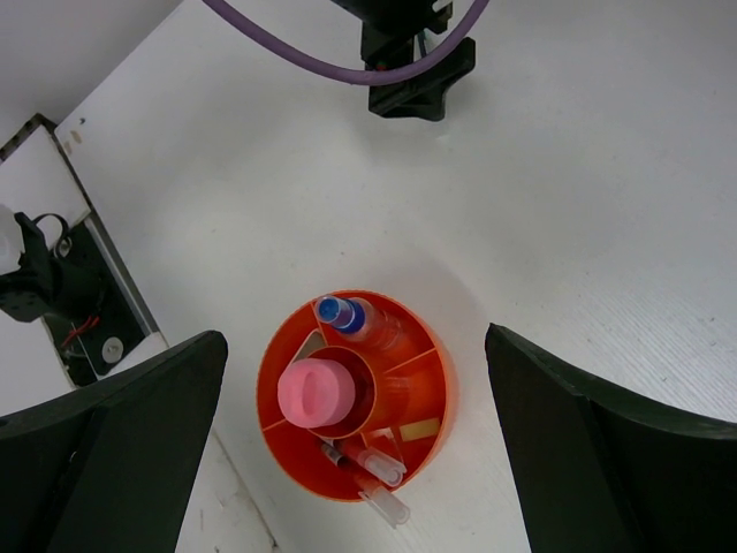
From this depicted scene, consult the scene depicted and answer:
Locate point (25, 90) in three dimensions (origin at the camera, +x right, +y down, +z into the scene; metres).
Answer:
(-0.488, -0.268, 0.637)

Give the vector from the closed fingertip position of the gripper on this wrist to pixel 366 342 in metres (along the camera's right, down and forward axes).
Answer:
(0.002, 0.026, 0.176)

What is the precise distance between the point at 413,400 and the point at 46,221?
55.3 centimetres

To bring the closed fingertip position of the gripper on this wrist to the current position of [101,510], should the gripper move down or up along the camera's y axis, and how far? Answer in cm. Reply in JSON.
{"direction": "down", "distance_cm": 2.3}

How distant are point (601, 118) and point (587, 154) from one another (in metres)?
0.037

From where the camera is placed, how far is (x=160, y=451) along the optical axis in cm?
10.4

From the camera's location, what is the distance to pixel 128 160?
58.8cm

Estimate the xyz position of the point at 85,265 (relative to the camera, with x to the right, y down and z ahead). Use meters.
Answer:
(-0.356, -0.018, 0.563)

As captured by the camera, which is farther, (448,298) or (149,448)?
(448,298)

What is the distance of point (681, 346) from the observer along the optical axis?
0.348 metres

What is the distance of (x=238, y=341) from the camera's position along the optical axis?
47.5cm

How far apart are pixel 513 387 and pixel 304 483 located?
248mm

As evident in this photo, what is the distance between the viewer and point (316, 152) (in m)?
0.496

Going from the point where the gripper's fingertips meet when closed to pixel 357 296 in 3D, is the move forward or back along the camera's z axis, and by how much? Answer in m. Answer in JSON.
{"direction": "forward", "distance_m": 0.196}

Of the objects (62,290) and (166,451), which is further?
(62,290)

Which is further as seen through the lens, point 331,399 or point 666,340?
point 666,340

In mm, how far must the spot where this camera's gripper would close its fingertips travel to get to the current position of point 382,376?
171

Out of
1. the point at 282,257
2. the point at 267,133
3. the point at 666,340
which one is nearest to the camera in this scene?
the point at 666,340

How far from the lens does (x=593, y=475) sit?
0.078 meters

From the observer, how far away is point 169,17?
2.054 feet

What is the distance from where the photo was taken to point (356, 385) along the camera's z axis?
30.4 cm

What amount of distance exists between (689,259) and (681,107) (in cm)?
13.6

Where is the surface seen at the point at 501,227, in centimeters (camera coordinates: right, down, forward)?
(11.9, -4.7, 41.4)

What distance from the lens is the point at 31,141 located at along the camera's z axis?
656 mm

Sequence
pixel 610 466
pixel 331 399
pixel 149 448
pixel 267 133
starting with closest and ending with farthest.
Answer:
pixel 610 466, pixel 149 448, pixel 331 399, pixel 267 133

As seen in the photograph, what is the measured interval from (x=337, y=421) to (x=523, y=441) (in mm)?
187

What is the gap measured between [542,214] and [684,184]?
0.113 metres
